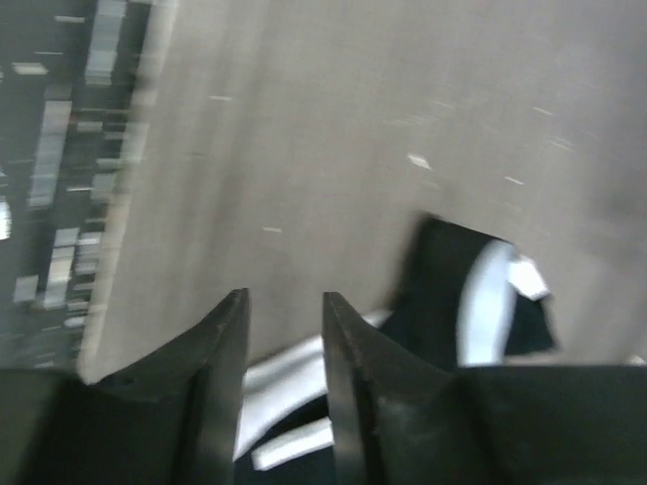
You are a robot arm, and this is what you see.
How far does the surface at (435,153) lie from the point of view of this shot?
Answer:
It's about 19.4 centimetres away.
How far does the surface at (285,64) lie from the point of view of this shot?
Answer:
It's about 15.7 centimetres away.
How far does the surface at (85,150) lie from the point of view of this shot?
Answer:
It's about 13.7 centimetres away.
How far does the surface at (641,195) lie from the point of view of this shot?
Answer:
It's about 25.9 centimetres away.
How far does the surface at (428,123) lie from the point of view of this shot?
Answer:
It's about 18.8 centimetres away.
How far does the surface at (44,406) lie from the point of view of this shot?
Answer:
It's about 3.1 centimetres away.
